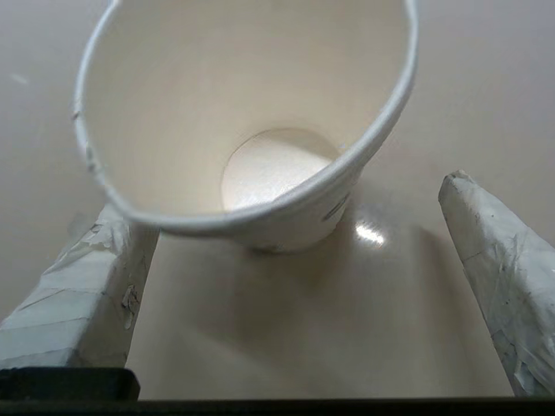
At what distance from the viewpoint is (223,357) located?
0.480 ft

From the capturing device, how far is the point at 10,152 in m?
0.193

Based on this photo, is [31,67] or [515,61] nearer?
[515,61]

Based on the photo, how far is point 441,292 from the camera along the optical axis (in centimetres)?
14.1

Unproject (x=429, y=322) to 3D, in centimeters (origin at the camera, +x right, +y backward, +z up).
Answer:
(5.6, -13.8, -4.2)

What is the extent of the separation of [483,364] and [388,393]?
3.5 cm

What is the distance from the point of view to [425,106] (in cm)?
16.5

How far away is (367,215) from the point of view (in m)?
0.154

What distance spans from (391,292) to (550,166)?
8.1 centimetres

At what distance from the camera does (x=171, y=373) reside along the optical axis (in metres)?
0.147

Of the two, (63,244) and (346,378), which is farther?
(63,244)

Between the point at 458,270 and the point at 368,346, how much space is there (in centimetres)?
4.4

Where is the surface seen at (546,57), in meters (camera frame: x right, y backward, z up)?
(0.117, -0.164, 0.065)

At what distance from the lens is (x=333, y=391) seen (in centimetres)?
13.7

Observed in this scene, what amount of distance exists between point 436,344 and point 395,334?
14mm

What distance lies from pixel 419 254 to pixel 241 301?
0.238 ft

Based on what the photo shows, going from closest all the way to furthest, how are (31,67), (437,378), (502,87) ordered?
(437,378), (502,87), (31,67)

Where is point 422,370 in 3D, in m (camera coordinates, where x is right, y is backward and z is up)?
(0.052, -0.134, -0.058)

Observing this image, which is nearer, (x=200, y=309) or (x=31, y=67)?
(x=200, y=309)

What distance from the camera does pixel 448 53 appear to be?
6.74 inches

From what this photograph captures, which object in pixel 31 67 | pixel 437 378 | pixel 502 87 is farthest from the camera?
pixel 31 67

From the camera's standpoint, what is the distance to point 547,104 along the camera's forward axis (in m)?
0.157

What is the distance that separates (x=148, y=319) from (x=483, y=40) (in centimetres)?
19.2
